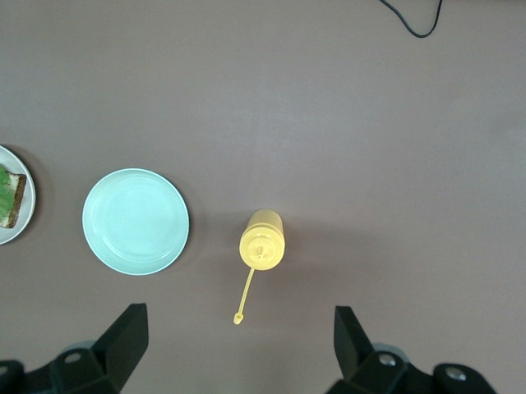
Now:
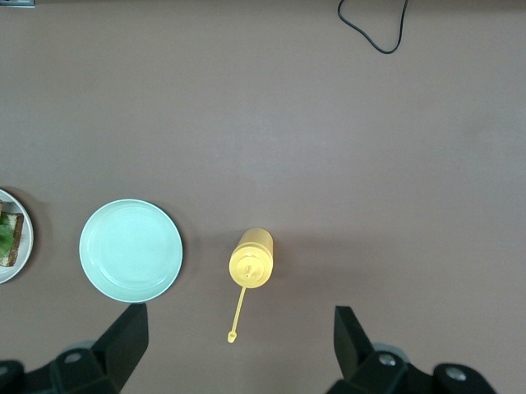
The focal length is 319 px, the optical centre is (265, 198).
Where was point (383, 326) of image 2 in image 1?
[386, 318]
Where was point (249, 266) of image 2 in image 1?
[261, 247]
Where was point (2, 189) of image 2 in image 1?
[5, 147]
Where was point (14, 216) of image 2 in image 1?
[16, 176]
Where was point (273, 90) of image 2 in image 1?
[296, 66]
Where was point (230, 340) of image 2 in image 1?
[236, 321]
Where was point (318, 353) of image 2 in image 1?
[318, 340]
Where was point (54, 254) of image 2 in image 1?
[56, 219]
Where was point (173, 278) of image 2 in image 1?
[177, 254]
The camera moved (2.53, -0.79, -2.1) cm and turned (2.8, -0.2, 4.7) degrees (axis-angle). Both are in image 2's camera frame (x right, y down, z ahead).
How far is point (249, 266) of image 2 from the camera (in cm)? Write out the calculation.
In image 1: (261, 247)
Lens distortion: small
Without the rotation = (261, 247) rotated by (-2.8, 0.2, -4.7) degrees = (267, 263)
Shift in x = 267 - 249 = 18 px
Pixels from centre = 267 - 265 = 2 px
Depth = (focal length * move right - pixels from centre * move ahead) / shift = (319 * 2.53 - 2 * (-2.1)) / 18 = (807.07 - (-4.2)) / 18 = 811.27 / 18 = 45.1 cm
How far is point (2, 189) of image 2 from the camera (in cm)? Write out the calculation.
In image 1: (5, 147)
Lens distortion: small
Without the rotation = (5, 147) rotated by (-2.8, 0.2, -4.7) degrees = (5, 184)
Shift in y = 184 - 189 = -5 px, too small to triangulate
Depth ≈ 62.6 cm
